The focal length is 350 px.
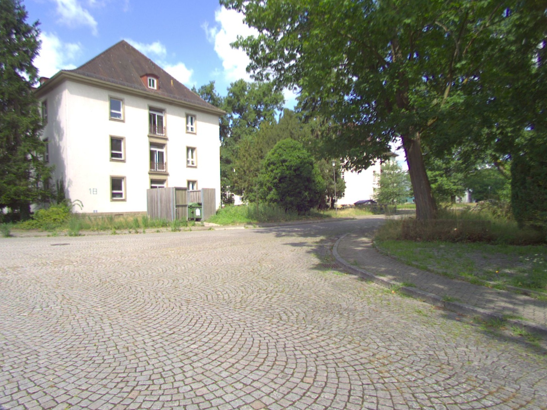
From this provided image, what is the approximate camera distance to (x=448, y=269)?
7.40 m

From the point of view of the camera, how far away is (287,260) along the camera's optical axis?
9669mm

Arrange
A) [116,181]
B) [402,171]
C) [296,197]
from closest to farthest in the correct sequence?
[296,197], [116,181], [402,171]

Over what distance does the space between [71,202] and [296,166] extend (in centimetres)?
1768

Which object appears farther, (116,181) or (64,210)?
(116,181)

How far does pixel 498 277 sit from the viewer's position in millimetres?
6566

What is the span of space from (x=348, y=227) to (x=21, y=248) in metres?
17.5

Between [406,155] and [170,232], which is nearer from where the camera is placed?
[406,155]

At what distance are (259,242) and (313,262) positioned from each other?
4713 mm

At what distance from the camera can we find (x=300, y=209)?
33.1 m

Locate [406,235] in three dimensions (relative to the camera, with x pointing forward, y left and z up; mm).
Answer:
(12625, -4603, -1047)

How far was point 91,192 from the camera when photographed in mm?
28412

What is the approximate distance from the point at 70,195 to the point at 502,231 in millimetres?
28335

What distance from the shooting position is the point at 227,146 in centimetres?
5676

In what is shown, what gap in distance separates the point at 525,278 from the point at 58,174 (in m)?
32.0

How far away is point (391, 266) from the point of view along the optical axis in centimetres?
816

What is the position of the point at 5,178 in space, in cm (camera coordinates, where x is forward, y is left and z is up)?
(2342, 1912, 184)

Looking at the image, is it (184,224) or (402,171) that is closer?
(184,224)

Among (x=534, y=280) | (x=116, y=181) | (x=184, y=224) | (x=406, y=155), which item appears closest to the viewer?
(x=534, y=280)

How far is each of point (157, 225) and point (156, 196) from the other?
2961 millimetres

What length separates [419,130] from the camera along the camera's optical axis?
12.9 meters

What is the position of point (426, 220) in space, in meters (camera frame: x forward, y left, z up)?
(15.47, -6.47, -0.66)

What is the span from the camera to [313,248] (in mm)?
12254
